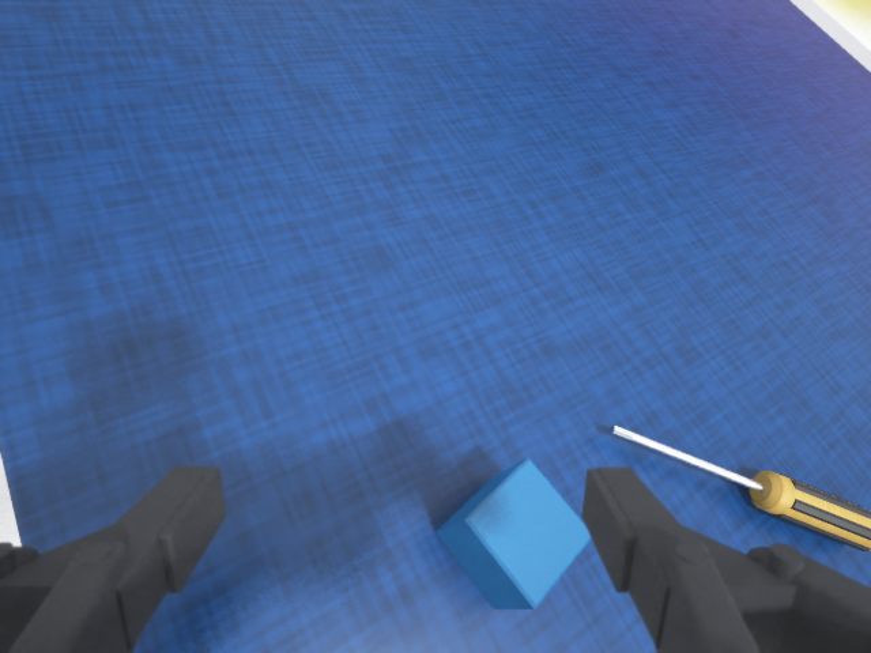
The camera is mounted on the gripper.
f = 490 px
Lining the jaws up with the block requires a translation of 3.5 cm right and 5.2 cm down.
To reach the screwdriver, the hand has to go right.
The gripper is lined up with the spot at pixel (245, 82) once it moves 10.1 cm left and 12.1 cm up.
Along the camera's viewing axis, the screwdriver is 23.2 cm out.
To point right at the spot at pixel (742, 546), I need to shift 15.5 cm right and 10.2 cm down.
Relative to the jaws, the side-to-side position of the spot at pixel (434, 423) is 0.8 cm right.
